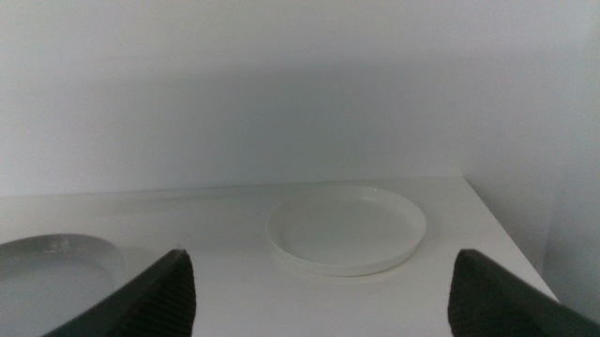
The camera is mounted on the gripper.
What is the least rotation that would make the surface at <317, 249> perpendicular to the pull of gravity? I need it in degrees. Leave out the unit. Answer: 1
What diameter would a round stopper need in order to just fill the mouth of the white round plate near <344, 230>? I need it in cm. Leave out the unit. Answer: 17.5
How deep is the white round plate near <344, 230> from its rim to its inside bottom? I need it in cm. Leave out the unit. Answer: 1.5
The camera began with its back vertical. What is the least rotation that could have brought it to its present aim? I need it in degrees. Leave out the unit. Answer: 22
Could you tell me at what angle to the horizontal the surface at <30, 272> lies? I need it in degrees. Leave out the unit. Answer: 2
